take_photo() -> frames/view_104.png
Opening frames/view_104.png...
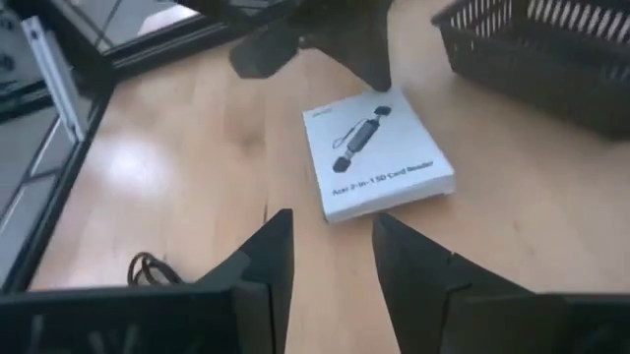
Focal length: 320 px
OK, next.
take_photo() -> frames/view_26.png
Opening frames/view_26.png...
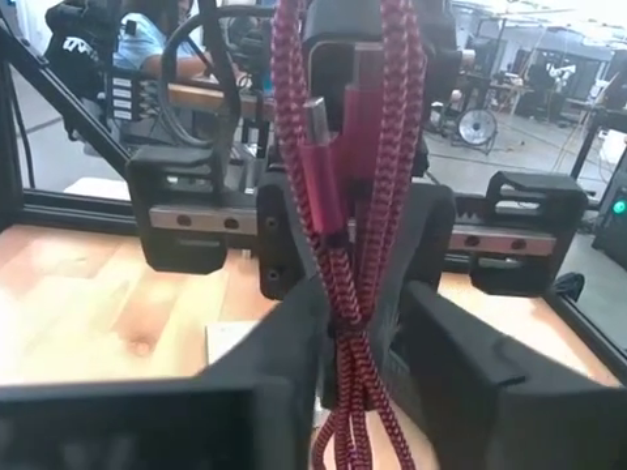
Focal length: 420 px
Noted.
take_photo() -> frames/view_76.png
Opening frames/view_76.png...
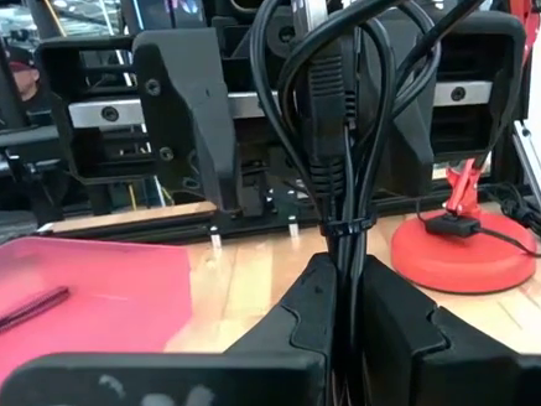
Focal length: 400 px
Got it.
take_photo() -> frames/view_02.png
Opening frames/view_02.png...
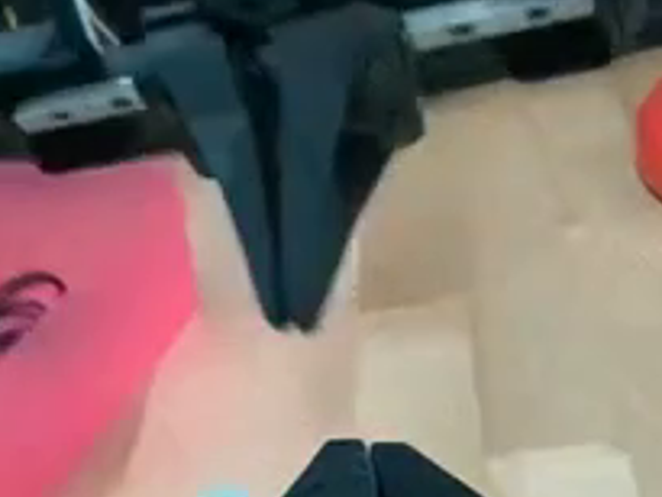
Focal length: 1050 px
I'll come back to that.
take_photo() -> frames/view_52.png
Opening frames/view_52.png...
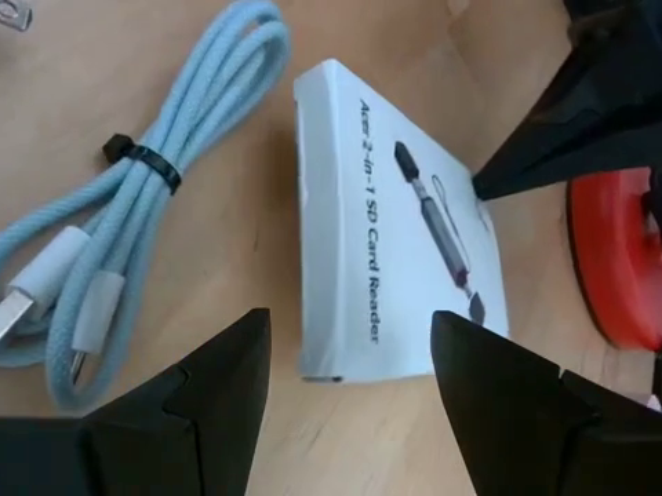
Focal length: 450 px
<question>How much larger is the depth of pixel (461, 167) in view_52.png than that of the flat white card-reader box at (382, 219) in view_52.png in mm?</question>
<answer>70</answer>
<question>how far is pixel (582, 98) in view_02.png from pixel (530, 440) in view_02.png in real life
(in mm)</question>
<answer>266</answer>
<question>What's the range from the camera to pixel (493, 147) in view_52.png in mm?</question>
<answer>248</answer>
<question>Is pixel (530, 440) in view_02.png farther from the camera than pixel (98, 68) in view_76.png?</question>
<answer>yes</answer>
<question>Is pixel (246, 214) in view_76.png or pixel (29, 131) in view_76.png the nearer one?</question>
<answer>pixel (246, 214) in view_76.png</answer>
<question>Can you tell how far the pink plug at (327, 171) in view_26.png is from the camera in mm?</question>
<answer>87</answer>
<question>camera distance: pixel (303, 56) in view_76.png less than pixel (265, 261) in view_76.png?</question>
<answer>yes</answer>
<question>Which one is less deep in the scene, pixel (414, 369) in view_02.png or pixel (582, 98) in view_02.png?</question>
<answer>pixel (414, 369) in view_02.png</answer>
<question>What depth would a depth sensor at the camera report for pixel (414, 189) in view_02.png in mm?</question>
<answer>549</answer>
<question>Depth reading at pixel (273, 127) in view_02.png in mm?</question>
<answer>276</answer>
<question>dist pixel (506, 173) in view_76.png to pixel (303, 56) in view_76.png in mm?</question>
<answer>534</answer>
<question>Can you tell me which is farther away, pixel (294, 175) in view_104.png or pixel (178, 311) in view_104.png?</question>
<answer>pixel (294, 175) in view_104.png</answer>
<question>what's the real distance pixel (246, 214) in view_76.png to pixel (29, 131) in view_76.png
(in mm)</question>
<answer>614</answer>
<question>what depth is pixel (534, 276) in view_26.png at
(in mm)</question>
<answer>189</answer>
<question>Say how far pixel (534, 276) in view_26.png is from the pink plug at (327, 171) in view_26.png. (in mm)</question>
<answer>146</answer>
